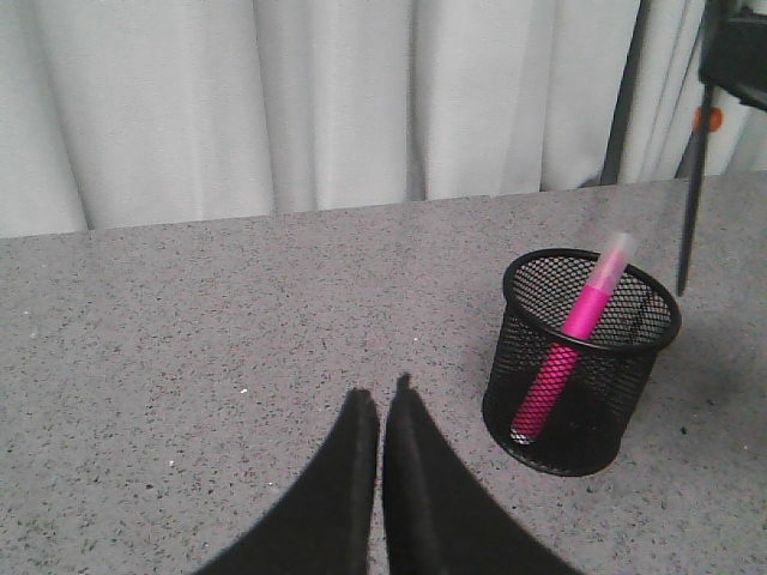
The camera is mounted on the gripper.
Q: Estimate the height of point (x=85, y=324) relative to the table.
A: It's 0.00 m up.
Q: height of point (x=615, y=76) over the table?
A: Its height is 0.11 m.
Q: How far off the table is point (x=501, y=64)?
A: Its height is 0.14 m.
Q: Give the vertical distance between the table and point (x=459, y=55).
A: Its height is 0.14 m.
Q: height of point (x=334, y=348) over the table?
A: Its height is 0.00 m.
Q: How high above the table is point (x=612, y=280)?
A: Its height is 0.10 m.
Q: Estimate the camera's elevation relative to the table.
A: It's 0.27 m up.
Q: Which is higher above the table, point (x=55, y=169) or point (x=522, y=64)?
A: Point (x=522, y=64) is higher.
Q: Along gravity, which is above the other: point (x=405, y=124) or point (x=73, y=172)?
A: It's point (x=405, y=124).
